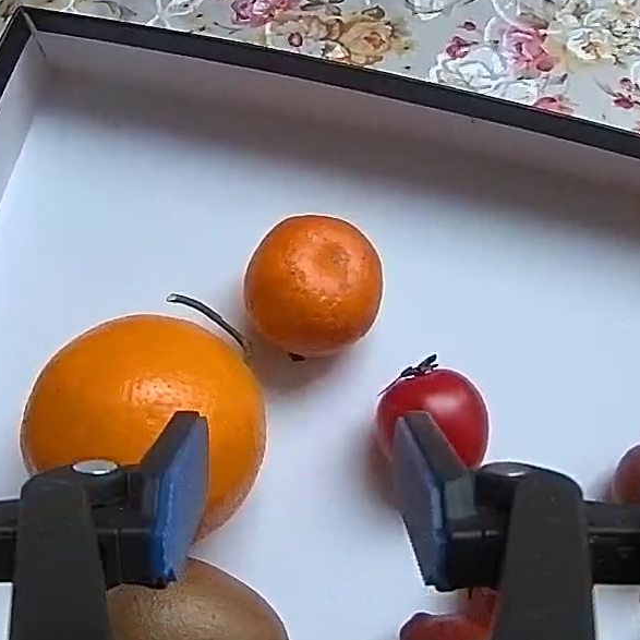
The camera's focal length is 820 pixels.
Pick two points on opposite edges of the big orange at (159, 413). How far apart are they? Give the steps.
Actual span: about 6.3 cm
Endpoints: (41, 370), (262, 452)
Span in the image = sqrt((262 - 41)^2 + (452 - 370)^2) = 236 px
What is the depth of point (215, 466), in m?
0.203
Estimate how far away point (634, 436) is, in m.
0.246
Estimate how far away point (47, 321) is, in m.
0.265
